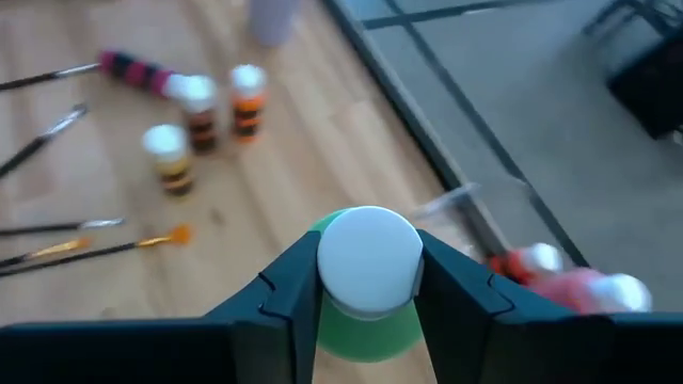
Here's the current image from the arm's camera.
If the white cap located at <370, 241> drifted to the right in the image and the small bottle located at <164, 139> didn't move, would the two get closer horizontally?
No
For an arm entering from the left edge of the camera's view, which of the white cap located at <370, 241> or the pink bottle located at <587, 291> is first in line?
The white cap
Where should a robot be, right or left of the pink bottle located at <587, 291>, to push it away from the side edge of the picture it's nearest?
Right
